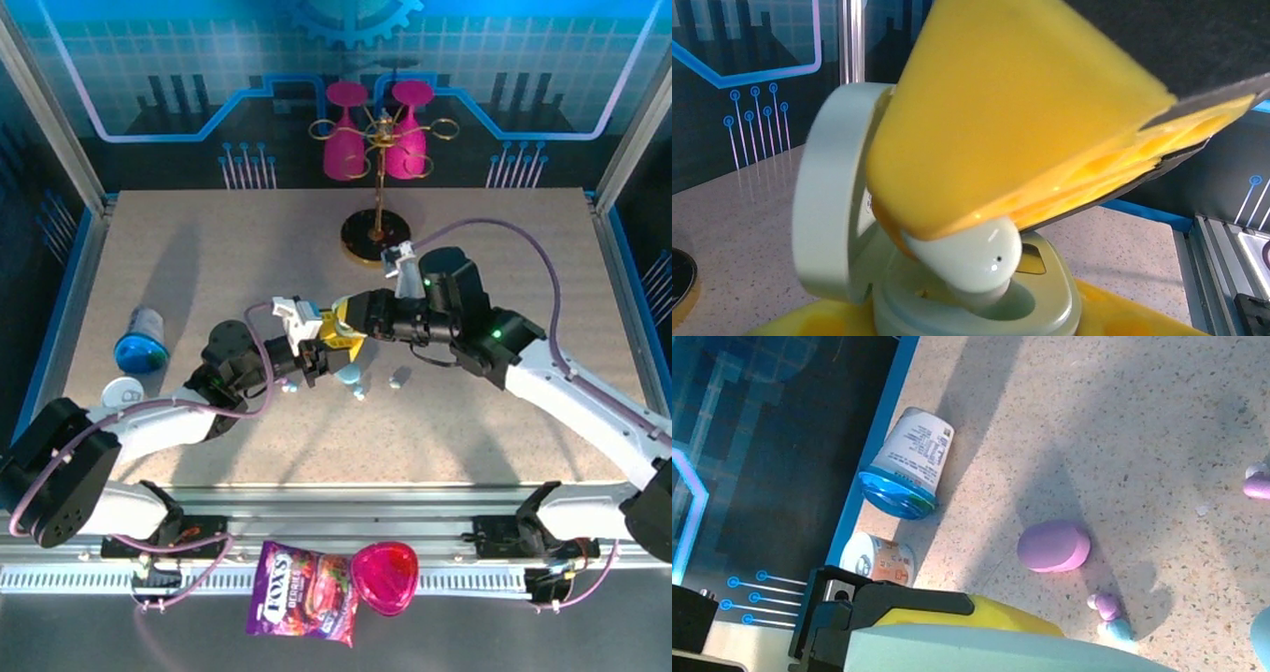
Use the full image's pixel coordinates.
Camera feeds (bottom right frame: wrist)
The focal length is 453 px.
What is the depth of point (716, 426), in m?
0.616
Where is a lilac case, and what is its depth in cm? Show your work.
Position in the image: (1052, 545)
Opposite edges: (1017, 545), (1091, 545)
Apparent size = 1091 - 1017 = 74 px
Physical size ≈ 6.1 cm
Distance = focal length * physical size / apparent size = 453 * 6.1 / 74 = 37.3 cm
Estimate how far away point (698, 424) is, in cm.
60.3
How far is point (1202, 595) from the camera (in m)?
0.292
